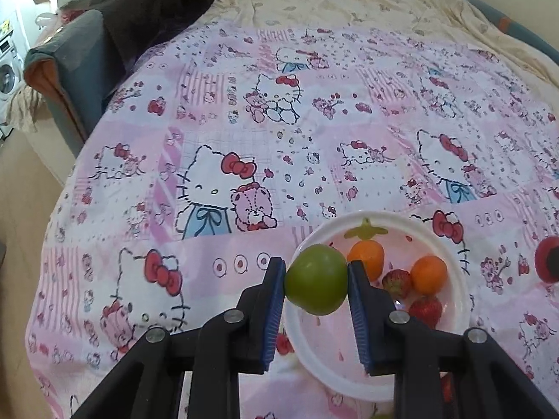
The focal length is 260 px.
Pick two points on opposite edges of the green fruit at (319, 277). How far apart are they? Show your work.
Actual size ≈ 3.1 cm
Edge pixels: (301, 308), (336, 250)
Size in pixels = sqrt((336 - 301)^2 + (308 - 250)^2) = 68 px
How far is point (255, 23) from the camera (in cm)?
65.6
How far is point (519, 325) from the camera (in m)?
0.220
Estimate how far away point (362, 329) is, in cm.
7.6
